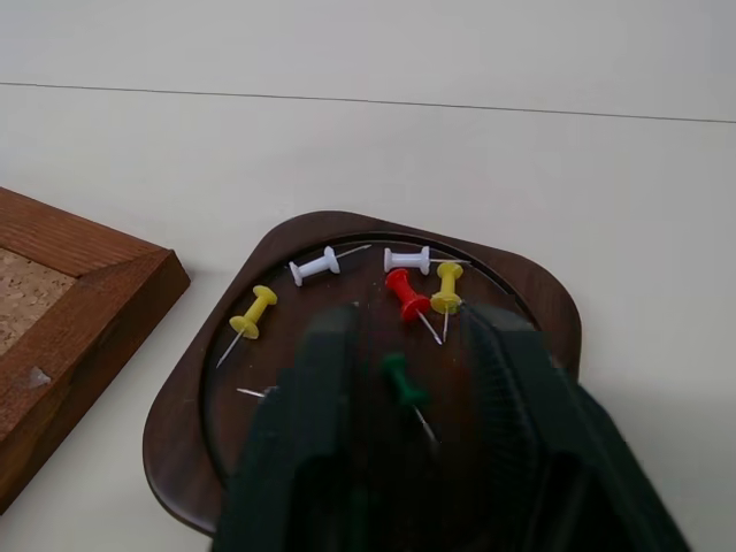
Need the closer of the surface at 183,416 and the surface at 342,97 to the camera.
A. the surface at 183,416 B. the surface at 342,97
A
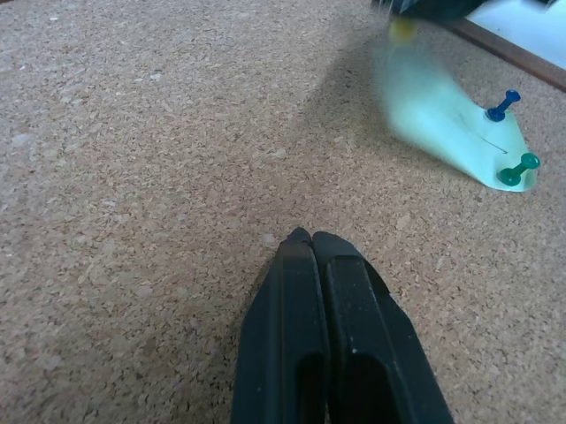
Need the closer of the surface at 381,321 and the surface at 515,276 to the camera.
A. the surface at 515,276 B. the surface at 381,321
B
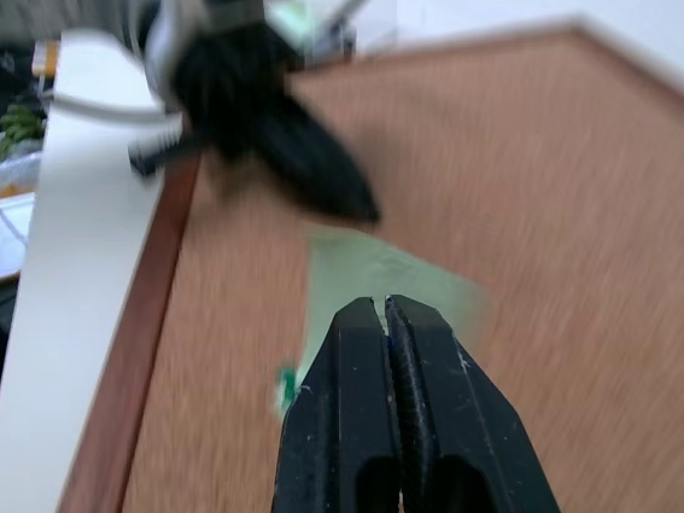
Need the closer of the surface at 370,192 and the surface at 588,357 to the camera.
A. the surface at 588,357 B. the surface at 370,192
A
